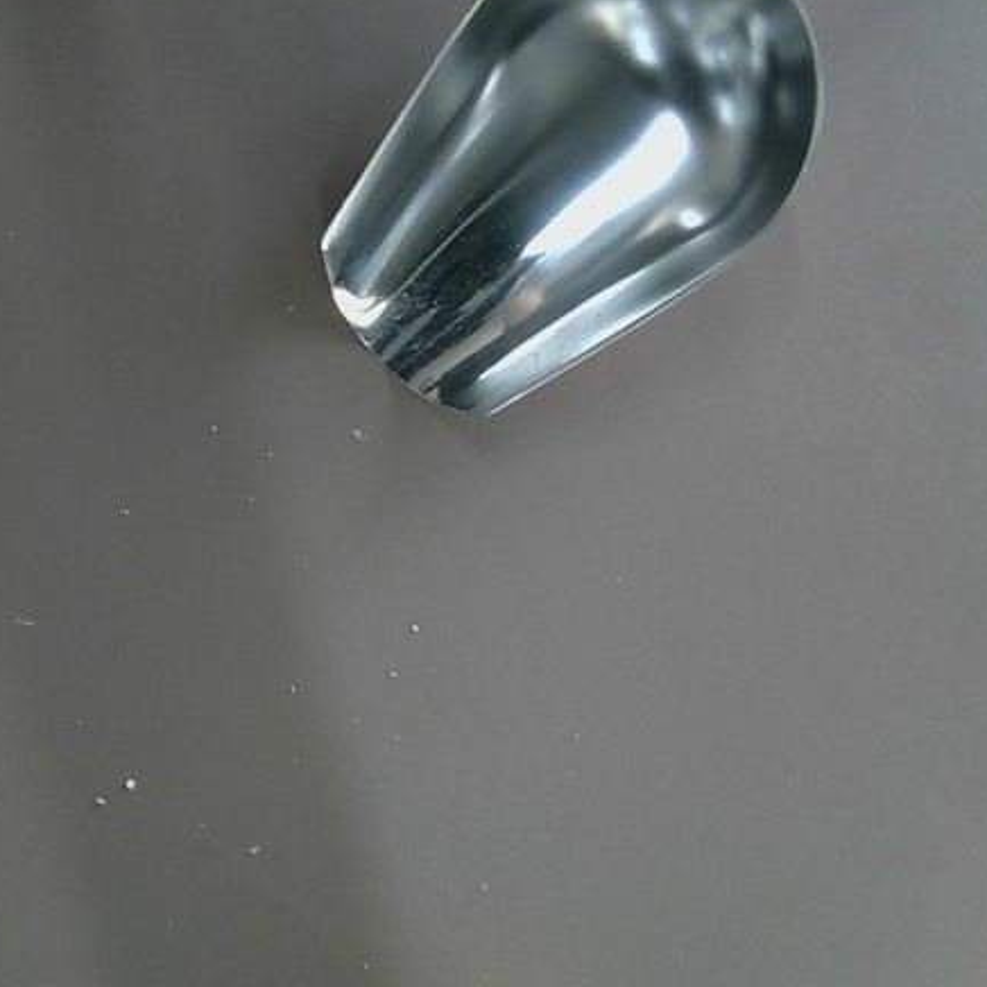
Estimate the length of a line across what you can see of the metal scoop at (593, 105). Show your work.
Real size ≈ 9.6 cm
Edges: (467, 17), (763, 225)
Size in pixels = √((763 − 467)² + (225 − 17)²) = 362 px
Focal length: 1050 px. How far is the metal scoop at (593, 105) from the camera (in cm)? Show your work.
Distance = focal length × real size / size in pixels = 1050 × 9.6 / 362 = 27.8 cm
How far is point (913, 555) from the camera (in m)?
0.322
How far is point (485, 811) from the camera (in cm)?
32.8
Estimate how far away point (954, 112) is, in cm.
31.1
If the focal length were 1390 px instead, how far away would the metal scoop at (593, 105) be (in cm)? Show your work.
Distance = focal length × real size / size in pixels = 1390 × 9.6 / 362 = 36.9 cm
